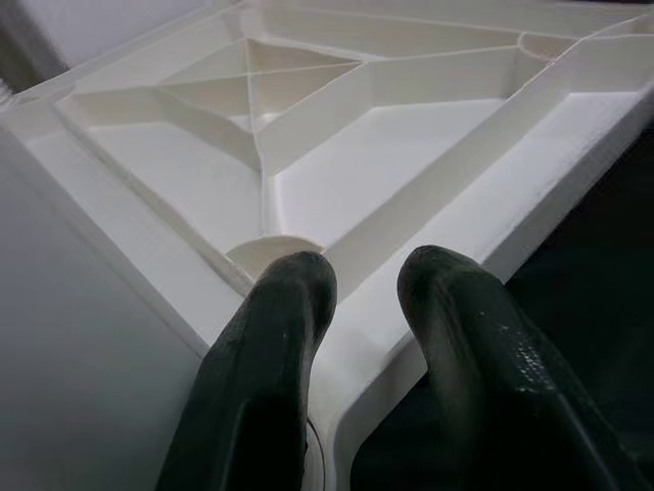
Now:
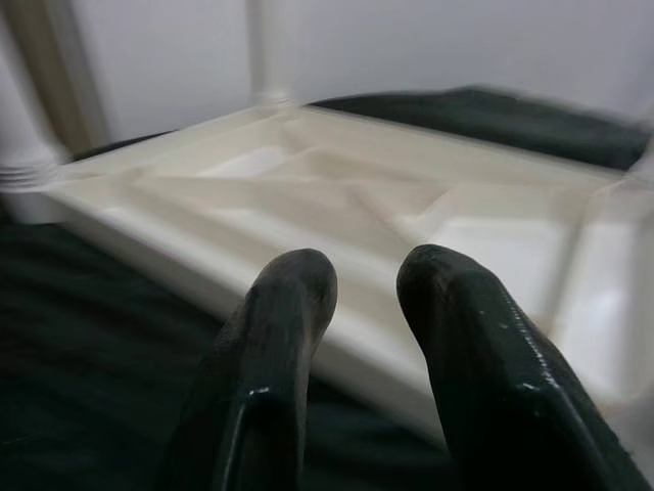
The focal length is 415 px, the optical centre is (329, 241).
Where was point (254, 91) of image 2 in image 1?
out of view
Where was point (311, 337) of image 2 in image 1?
on the gripper
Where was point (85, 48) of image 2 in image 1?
out of view
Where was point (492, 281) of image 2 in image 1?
on the gripper
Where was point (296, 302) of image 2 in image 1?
on the gripper
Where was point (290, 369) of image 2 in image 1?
on the gripper
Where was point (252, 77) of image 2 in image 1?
out of view
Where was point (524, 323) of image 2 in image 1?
on the gripper
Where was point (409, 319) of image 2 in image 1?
on the gripper
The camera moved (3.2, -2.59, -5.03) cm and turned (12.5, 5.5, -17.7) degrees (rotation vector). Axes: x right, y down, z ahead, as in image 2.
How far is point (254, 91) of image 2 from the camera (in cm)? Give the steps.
Match in image 1: out of view, so can't triangulate
Depth: about 57.5 cm
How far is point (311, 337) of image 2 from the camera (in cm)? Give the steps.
Match in image 1: it moves with the camera, so can't triangulate
Depth: about 7.8 cm
